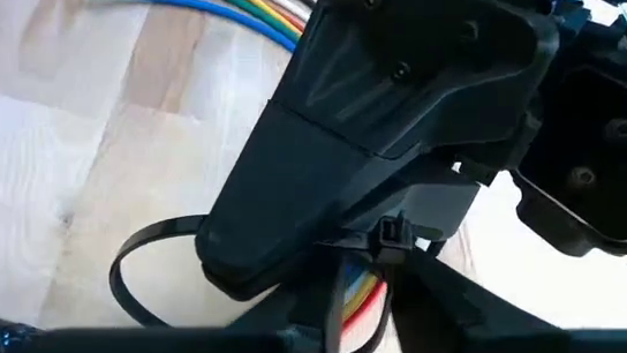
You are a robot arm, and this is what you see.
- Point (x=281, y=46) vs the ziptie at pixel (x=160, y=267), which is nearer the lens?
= ziptie at pixel (x=160, y=267)
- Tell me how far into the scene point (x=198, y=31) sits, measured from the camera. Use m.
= 0.221
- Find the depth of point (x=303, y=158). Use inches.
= 3.6
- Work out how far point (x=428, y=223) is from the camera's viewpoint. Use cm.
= 12.5
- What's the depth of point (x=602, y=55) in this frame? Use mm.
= 105
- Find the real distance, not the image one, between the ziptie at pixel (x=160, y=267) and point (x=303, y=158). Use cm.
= 9.5
